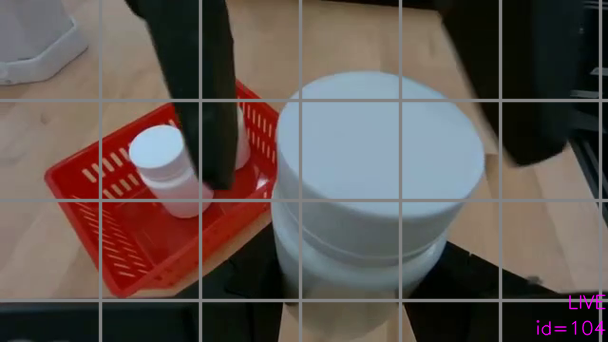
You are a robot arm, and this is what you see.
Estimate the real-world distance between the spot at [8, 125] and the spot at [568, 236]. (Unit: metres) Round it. 0.52
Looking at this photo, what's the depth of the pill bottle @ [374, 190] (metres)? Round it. 0.04
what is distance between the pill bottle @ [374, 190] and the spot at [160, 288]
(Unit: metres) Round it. 0.20
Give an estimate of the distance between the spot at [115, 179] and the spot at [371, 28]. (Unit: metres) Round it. 0.34
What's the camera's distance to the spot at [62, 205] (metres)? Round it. 0.19
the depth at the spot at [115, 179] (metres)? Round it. 0.24
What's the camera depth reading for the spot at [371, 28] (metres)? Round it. 0.40
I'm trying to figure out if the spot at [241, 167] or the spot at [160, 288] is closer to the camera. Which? spot at [160, 288]
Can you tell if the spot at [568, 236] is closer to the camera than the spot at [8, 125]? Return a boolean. True
